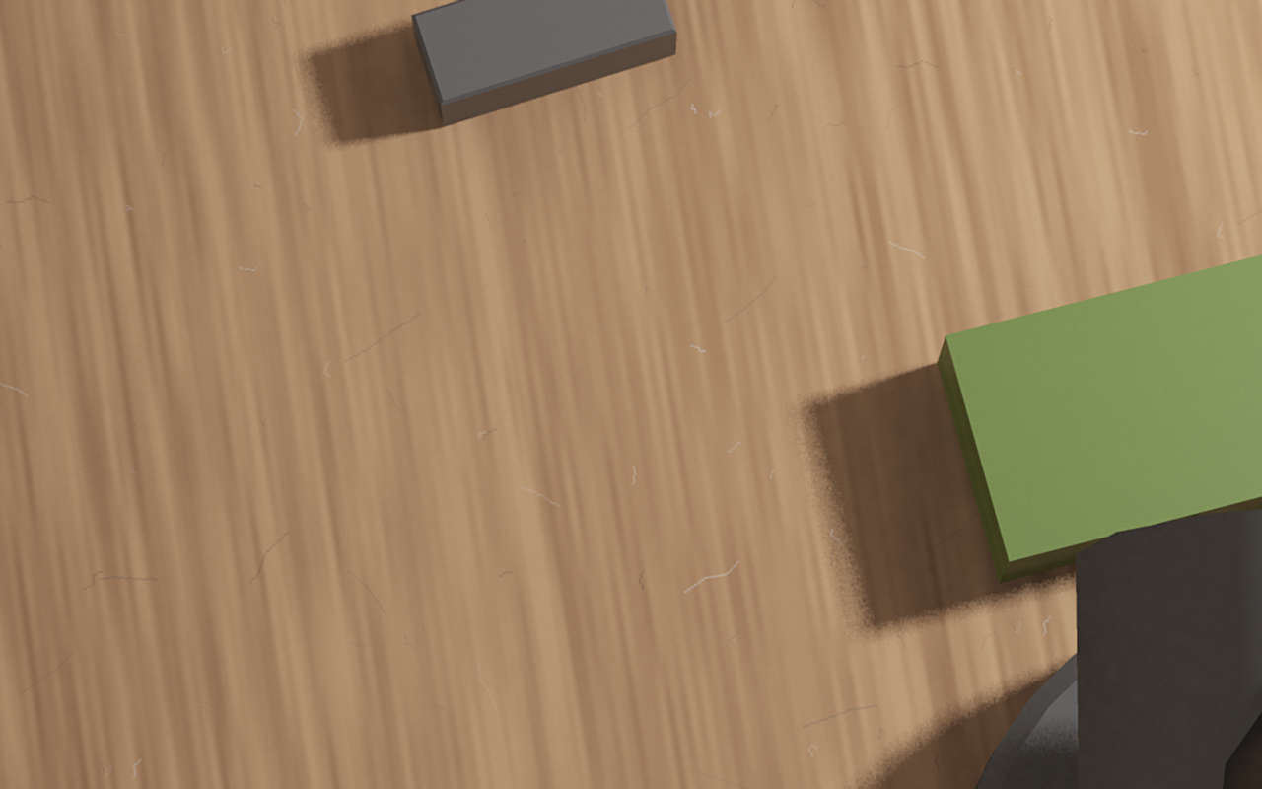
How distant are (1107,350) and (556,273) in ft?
0.381

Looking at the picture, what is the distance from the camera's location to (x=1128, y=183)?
101.3 centimetres

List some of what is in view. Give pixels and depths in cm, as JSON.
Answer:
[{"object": "block", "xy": [532, 48], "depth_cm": 99.9}]

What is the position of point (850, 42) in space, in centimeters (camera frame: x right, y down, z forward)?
(4.6, -7.4, 101.9)

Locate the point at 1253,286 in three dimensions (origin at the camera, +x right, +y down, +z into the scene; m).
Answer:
(0.126, -0.022, 0.982)

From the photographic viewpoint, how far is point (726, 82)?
1017 mm

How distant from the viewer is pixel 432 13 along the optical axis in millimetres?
1000

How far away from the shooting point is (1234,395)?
978mm

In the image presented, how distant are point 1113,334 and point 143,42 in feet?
0.695

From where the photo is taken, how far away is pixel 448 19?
1000mm

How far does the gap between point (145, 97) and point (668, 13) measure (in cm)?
11.1

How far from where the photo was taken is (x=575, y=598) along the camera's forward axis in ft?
3.263

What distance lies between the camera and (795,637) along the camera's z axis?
0.993m

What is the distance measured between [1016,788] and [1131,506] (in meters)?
0.064

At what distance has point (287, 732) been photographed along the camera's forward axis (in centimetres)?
98.9
